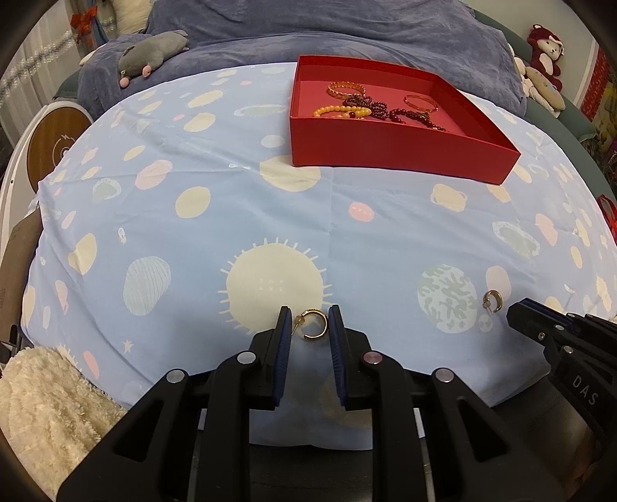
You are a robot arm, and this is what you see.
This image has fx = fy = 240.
Measure the straight-line distance from the sheet at column 192, row 231 to the red box at column 401, row 151.
182 millimetres
I'd like to know the distance between the surface at column 375, row 250 and the surface at column 321, row 241.
37 millimetres
Between the surface at column 231, row 382 and the surface at column 294, row 359, which is further from where the shot was taken?
The surface at column 294, row 359
How much further away from here is the surface at column 282, row 181 than the surface at column 351, row 240?
29 millimetres
